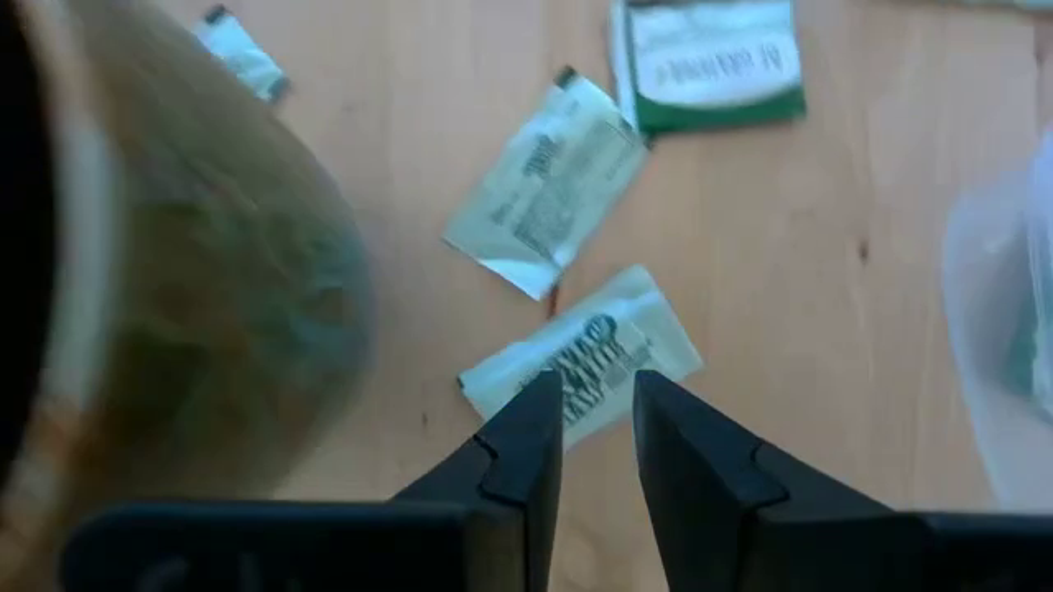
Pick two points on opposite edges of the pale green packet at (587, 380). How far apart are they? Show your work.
Actual size ≈ 3.3 cm
Edges: (550, 322), (614, 423)
Apparent size = √((614 - 550)² + (423 - 322)²) = 120 px
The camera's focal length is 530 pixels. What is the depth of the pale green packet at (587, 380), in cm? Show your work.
Depth = focal length · actual size / apparent size = 530 · 3.3 / 120 = 14.6 cm
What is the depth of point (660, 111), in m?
0.153
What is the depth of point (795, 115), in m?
0.152
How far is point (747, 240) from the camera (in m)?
0.151
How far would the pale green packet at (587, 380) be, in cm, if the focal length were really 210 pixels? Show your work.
Depth = focal length · actual size / apparent size = 210 · 3.3 / 120 = 5.8 cm
